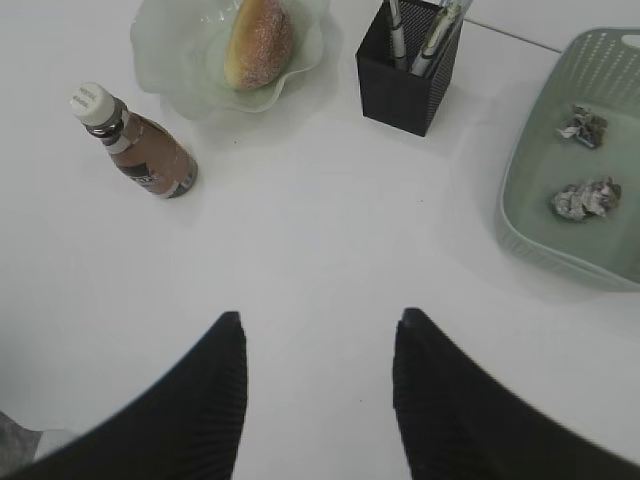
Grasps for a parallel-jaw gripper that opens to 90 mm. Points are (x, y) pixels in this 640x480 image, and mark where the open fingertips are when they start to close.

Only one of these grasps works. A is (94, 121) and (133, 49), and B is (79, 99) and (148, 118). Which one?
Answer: B

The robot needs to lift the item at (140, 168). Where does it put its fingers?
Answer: [[88, 139], [125, 95]]

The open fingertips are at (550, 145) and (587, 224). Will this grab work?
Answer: No

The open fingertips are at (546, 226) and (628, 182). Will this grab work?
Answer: Yes

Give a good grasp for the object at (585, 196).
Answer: [[569, 161], [605, 243]]

